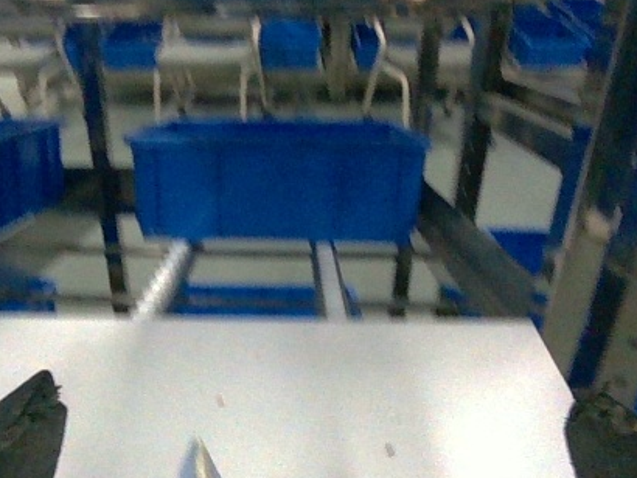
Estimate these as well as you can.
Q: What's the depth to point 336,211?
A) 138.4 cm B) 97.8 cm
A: B
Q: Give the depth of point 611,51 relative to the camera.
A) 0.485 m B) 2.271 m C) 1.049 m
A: A
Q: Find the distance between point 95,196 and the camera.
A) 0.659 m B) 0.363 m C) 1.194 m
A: C
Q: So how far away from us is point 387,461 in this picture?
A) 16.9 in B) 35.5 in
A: A
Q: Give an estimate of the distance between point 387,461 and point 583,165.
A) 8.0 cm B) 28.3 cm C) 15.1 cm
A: B
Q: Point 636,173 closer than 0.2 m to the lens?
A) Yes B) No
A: B
